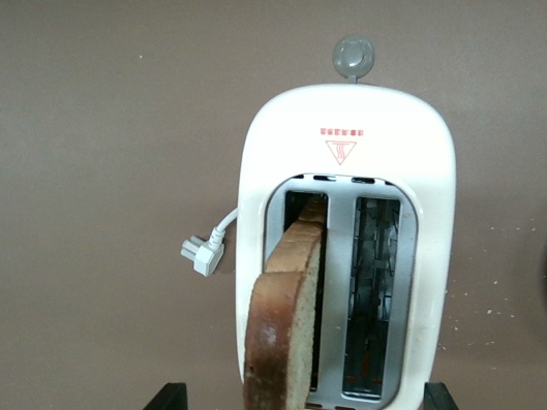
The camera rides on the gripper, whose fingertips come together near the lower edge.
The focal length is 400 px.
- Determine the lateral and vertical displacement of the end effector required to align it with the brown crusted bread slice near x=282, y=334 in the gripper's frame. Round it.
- It's 1 cm left and 2 cm up in the gripper's frame.
